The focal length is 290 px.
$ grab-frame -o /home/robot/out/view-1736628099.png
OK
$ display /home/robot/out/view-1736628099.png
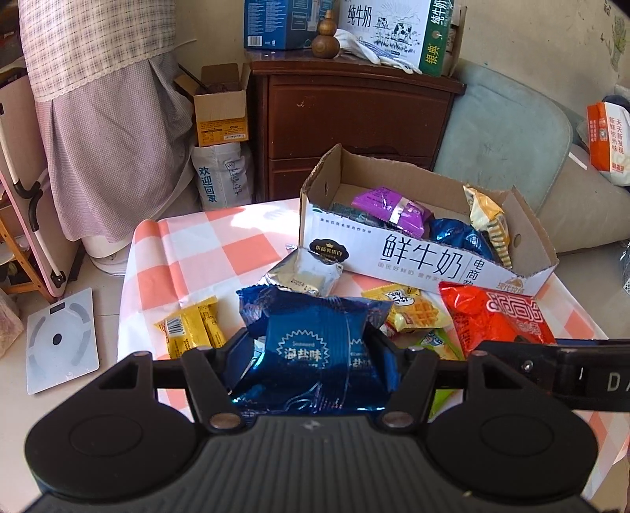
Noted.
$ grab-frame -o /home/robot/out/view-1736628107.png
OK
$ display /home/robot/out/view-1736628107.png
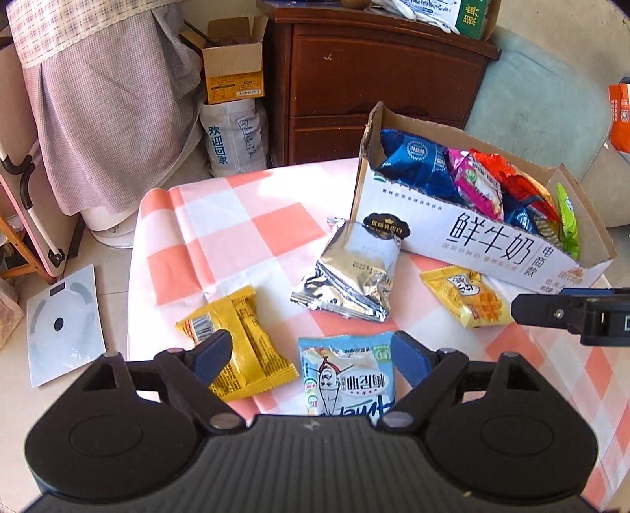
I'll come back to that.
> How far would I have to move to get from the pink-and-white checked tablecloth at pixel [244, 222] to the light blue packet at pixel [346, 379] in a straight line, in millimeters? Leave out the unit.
176
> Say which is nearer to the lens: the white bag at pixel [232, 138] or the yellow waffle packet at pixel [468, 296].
yellow waffle packet
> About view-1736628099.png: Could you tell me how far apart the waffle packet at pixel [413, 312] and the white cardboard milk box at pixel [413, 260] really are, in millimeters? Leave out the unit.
53
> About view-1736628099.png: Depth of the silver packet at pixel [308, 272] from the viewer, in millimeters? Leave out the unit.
287
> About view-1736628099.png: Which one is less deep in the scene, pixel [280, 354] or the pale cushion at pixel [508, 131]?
pixel [280, 354]
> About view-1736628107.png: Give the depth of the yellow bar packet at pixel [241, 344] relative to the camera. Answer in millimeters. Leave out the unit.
190
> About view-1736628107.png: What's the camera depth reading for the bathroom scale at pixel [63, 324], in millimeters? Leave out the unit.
485
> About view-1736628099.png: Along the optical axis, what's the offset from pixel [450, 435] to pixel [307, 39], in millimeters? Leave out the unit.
531
